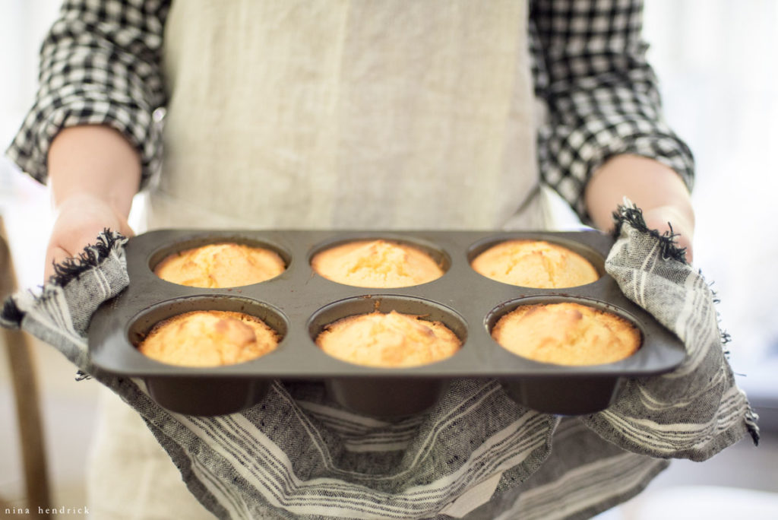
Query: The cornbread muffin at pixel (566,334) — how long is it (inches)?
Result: 3.2 inches
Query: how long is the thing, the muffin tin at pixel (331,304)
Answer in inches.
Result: 12.8 inches
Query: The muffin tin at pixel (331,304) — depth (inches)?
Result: 20.8 inches
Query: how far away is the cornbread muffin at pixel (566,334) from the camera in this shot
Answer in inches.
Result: 19.7 inches
